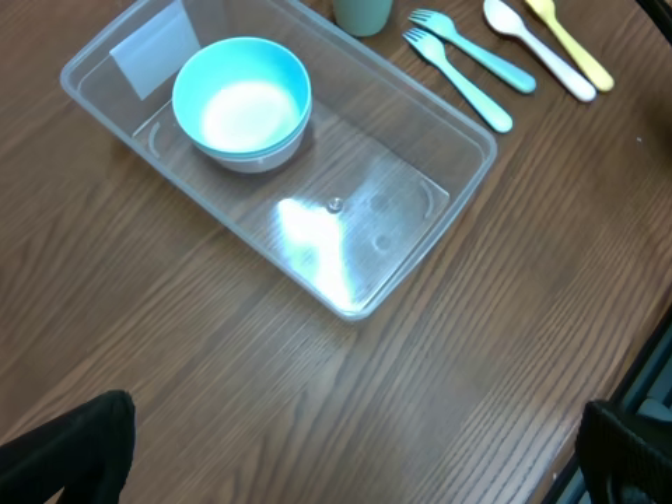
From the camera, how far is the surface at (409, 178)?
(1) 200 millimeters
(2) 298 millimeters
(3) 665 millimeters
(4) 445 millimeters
4
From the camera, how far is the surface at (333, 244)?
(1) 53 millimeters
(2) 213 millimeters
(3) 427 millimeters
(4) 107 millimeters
3
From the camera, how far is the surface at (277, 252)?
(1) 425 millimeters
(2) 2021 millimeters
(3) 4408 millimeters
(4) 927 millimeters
1
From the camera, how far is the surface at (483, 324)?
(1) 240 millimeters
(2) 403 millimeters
2
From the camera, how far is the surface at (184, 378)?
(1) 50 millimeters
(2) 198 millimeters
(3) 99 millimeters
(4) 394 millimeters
4
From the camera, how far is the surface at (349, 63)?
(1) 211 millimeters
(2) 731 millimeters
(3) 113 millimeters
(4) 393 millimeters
4
